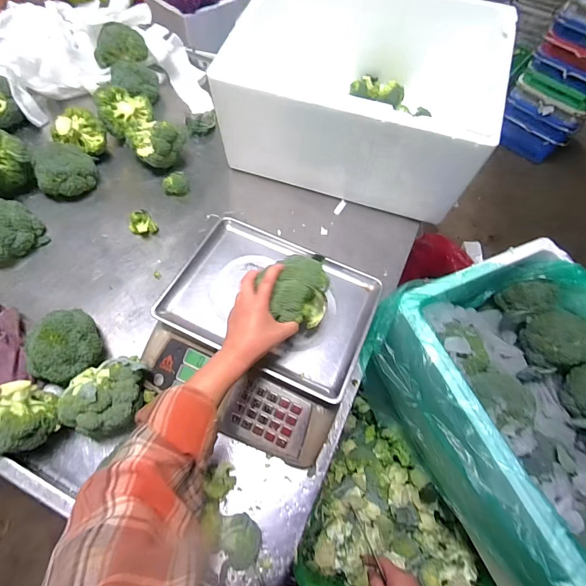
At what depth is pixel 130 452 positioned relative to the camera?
0.345m

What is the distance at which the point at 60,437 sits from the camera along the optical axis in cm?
56.5

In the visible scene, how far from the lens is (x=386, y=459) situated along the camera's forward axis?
0.842m

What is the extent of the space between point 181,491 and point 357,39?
1.058 meters

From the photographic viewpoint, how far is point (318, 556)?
2.367 ft

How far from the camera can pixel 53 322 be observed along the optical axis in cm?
56.1

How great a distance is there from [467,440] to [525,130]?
207.4 cm

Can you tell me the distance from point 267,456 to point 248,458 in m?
0.032

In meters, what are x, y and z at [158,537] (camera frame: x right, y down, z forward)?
(-0.121, 0.219, 0.306)

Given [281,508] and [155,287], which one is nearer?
[281,508]

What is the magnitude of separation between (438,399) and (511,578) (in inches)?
13.13

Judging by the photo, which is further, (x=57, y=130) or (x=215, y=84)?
(x=57, y=130)

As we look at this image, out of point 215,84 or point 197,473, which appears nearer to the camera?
point 197,473

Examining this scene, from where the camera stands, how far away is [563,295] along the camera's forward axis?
71.6 cm

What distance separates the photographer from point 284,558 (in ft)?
1.672

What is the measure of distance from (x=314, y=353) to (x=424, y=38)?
0.786m

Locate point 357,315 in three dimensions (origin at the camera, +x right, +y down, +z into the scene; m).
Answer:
(0.110, 0.038, 0.585)

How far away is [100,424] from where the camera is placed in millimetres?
516

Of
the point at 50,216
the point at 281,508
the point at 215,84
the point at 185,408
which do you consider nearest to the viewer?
the point at 185,408

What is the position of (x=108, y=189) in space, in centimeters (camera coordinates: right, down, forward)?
(-45.8, -25.6, 83.8)

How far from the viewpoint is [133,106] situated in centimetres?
87.4

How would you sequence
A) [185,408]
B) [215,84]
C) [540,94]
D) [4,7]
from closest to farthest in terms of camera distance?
[185,408]
[215,84]
[4,7]
[540,94]

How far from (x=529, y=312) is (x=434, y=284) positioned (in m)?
0.239
